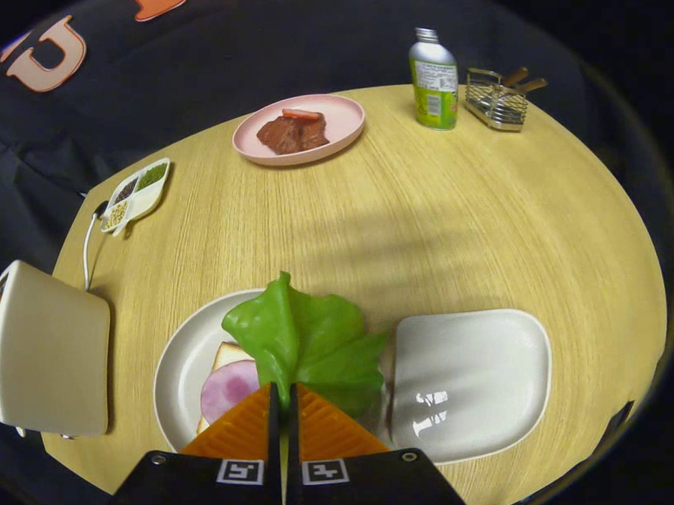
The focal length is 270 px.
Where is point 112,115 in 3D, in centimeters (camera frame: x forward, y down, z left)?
(46.8, -47.1, 57.8)

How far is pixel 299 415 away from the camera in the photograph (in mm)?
99

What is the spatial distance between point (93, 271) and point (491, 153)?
0.666 meters

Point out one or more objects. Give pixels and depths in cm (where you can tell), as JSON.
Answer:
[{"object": "bottle", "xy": [434, 80]}, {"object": "toaster", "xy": [48, 355]}, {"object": "leafy greens", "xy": [303, 338]}, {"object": "white round plate", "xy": [182, 367], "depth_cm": 20.2}, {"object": "wire rack", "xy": [495, 101]}, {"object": "small divided dish", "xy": [136, 194], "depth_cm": 39.4}]

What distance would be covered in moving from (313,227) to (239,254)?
0.285 ft

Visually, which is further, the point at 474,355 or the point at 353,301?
the point at 353,301

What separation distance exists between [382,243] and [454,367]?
145mm

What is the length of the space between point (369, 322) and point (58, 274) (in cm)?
64.8

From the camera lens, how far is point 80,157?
22.87 inches

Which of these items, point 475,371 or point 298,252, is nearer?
point 475,371

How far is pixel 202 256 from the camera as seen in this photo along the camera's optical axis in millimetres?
295

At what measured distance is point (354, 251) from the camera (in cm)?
26.4

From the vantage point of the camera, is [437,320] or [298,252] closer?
[437,320]

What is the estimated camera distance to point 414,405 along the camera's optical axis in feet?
0.563

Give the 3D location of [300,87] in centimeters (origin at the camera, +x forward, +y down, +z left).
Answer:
(50.8, -43.2, 5.8)

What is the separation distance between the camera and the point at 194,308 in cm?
25.6

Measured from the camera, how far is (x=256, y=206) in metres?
0.324

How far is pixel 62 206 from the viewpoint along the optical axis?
23.20 inches
